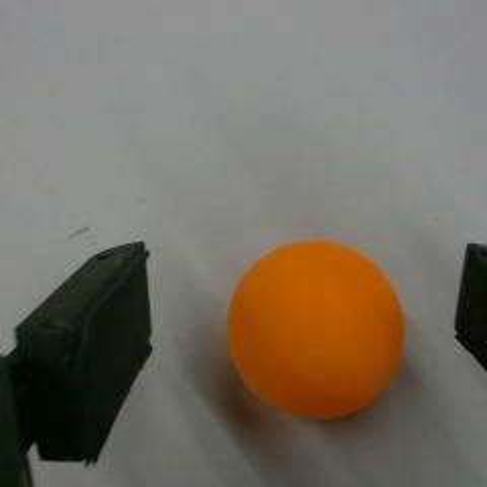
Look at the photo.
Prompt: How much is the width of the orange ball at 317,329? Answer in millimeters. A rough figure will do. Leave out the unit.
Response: 38

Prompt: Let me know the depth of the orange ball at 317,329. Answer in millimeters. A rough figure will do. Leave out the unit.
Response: 87

